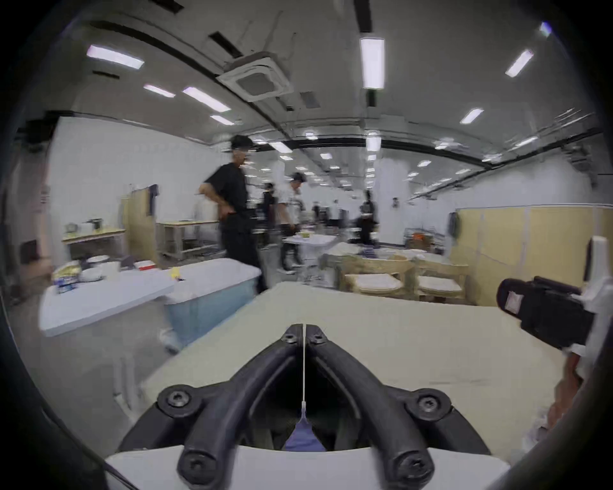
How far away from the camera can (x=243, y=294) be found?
922 millimetres

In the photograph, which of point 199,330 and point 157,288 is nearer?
point 157,288

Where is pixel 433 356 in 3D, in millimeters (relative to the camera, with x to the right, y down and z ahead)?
(548, 479, 560)

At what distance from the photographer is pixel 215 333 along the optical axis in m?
0.70

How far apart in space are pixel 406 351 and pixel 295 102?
7717mm

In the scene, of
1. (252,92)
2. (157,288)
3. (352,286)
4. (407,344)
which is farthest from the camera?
(252,92)

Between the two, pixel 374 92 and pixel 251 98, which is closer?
pixel 251 98

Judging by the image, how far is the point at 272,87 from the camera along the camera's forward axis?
7.777 ft

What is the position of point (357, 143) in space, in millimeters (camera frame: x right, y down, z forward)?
(1845, -3748, 5762)

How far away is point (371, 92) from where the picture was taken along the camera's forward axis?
4261 millimetres

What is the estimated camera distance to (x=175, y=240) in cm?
378.5

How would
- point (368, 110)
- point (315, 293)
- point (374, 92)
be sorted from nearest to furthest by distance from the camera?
point (315, 293) < point (374, 92) < point (368, 110)

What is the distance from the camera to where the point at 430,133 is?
527.9cm

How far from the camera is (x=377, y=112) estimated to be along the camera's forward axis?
5437 millimetres

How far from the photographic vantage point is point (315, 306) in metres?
1.04

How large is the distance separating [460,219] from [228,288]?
12.173 ft

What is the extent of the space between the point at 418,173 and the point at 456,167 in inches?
80.58

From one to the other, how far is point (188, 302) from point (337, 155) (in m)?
7.95

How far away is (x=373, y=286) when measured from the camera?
4.884ft

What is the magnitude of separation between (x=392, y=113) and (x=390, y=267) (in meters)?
7.12

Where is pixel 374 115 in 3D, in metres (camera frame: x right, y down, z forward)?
(2.715, -5.251, 5.774)

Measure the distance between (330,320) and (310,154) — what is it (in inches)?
313.67

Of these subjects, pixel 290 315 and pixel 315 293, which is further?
pixel 315 293
